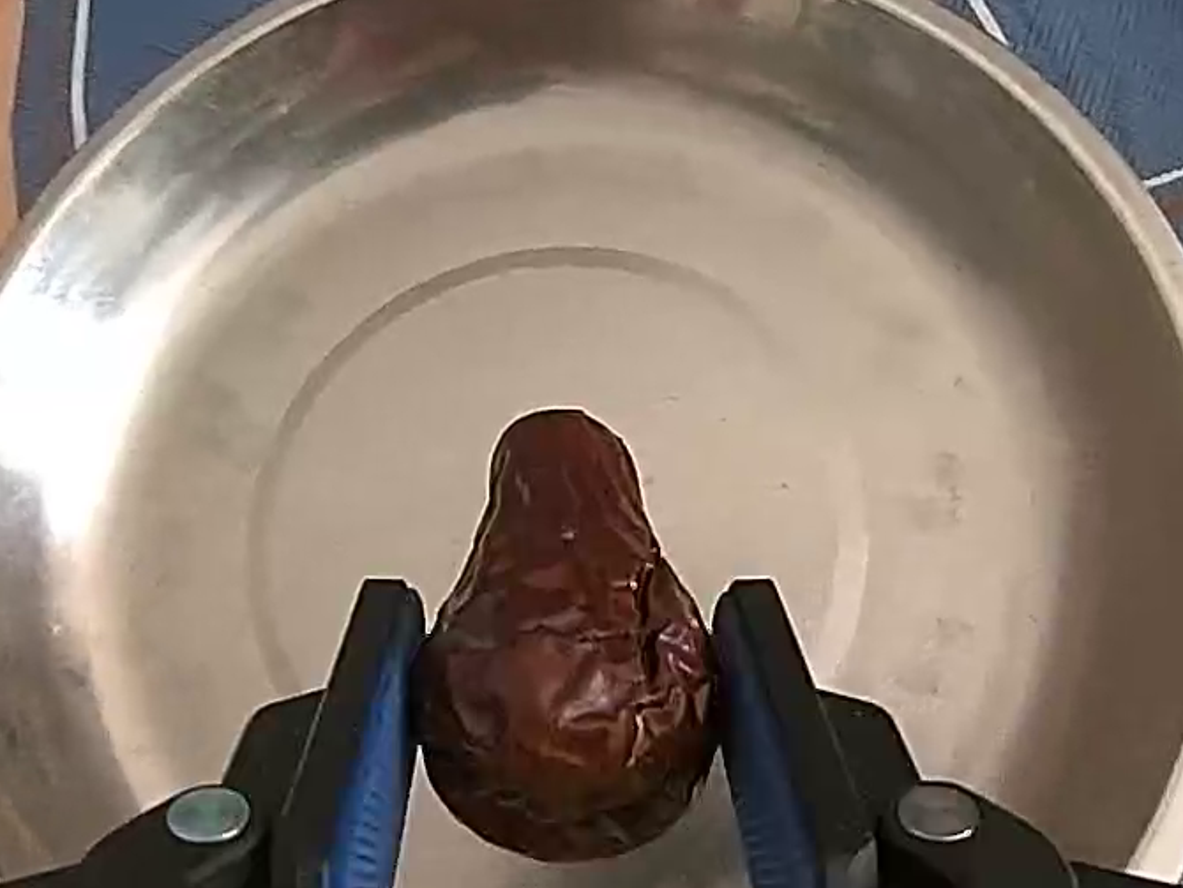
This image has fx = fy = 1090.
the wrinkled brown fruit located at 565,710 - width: 28 mm.
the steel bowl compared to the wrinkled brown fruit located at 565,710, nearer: The wrinkled brown fruit.
